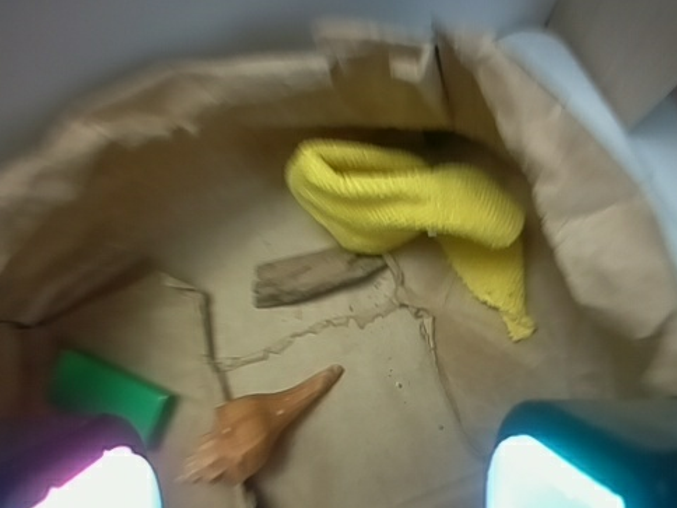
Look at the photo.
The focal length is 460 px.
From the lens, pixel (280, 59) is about 16 centimeters away.
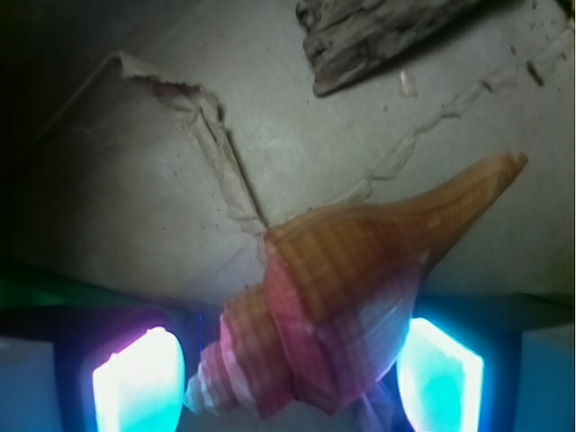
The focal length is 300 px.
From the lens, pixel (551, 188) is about 6 centimeters away.
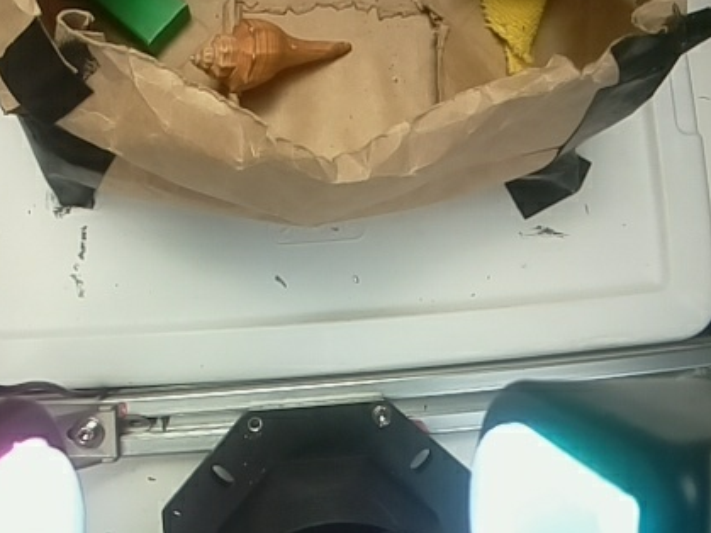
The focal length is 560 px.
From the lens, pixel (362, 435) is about 26 centimeters away.
